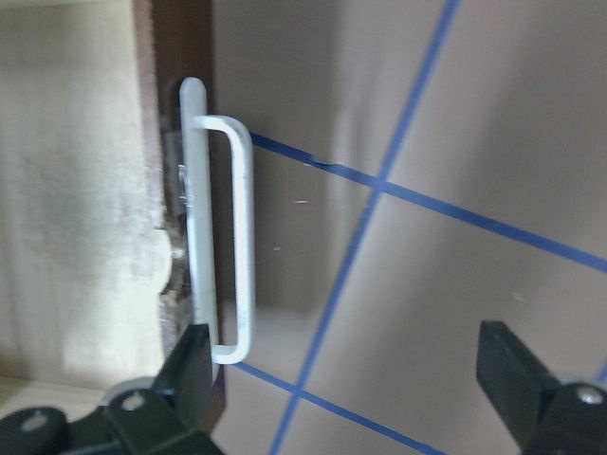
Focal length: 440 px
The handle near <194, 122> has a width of 4cm.
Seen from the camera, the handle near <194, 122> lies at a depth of 25cm.
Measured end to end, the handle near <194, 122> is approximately 16cm.
